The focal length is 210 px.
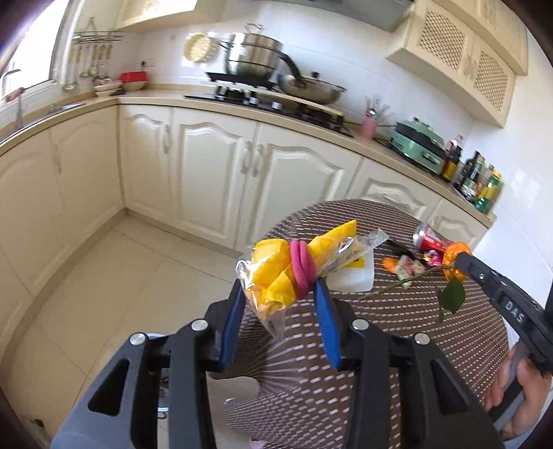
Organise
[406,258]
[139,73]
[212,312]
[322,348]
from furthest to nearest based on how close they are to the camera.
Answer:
1. [139,73]
2. [406,258]
3. [322,348]
4. [212,312]

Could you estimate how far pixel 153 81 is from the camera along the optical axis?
1120 millimetres

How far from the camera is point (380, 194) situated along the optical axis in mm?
773

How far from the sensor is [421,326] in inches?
8.55

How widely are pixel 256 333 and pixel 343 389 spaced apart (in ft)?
0.495

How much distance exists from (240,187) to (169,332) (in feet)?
2.297

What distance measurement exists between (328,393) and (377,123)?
1313 millimetres

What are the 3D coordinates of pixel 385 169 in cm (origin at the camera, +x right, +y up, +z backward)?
(40.5, 23.3, -70.8)

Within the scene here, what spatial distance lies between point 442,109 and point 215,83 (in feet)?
4.380

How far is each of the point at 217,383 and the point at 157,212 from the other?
0.947 meters

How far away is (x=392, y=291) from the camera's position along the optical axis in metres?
0.261

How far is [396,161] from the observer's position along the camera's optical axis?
678 millimetres

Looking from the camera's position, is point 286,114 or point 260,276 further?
point 286,114

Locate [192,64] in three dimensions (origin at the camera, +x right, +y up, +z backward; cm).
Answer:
(-58.5, 113.6, -103.3)

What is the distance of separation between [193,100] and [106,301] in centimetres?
97.6

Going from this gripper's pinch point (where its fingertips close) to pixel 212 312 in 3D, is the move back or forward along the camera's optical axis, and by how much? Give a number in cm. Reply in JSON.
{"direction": "back", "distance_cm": 4.1}

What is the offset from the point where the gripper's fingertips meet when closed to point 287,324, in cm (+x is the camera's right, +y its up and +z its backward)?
(1.0, -6.1, -7.1)

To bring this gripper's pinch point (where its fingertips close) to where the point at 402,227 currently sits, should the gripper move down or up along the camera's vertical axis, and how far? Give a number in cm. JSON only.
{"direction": "up", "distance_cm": 4.3}

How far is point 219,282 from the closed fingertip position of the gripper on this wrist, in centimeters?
97.2

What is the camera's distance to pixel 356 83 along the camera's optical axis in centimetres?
95.0

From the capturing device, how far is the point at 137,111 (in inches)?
29.42

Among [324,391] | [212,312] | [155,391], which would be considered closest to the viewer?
[155,391]

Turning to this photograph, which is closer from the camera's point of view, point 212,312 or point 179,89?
point 212,312

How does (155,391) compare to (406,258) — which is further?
(406,258)

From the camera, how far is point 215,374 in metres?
0.443

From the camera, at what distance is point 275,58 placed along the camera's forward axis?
80.1 cm

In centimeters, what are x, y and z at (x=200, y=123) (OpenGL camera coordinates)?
(-31.7, 43.9, -75.2)
